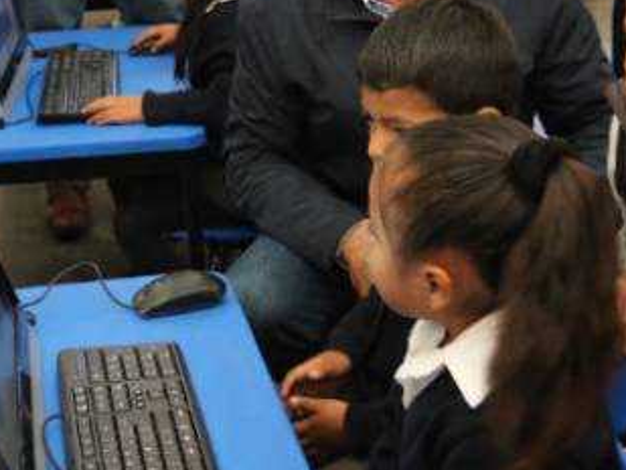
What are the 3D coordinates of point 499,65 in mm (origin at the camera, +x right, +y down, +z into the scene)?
(255, -232, 1845)

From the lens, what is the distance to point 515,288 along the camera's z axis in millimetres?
1295

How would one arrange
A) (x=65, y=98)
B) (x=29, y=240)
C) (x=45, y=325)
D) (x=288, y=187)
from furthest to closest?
(x=29, y=240)
(x=65, y=98)
(x=288, y=187)
(x=45, y=325)

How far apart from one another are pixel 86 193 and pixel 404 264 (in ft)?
8.40

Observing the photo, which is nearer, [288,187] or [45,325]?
[45,325]

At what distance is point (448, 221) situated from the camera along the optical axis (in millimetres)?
1336

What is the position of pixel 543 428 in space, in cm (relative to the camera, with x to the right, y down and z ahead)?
(22, 18, 127)

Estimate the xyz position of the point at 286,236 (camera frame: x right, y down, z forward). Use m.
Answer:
(-0.04, 0.00, 2.23)

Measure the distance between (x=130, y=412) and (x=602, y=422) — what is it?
1.73ft

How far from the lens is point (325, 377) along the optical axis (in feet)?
6.39

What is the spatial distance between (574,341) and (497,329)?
0.08 metres

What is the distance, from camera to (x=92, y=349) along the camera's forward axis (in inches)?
66.8

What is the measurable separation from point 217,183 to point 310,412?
0.91 meters

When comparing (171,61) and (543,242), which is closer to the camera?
(543,242)

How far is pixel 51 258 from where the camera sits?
359cm

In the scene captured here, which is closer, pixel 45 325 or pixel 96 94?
pixel 45 325

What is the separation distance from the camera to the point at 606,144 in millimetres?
2284

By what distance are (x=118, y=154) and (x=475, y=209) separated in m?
1.32

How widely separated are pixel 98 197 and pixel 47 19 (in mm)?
719

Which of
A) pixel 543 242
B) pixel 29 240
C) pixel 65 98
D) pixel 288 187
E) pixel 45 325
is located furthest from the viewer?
pixel 29 240

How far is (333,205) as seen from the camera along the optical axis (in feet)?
7.29

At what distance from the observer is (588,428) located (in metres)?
1.31

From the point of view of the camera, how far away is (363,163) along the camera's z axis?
2279mm
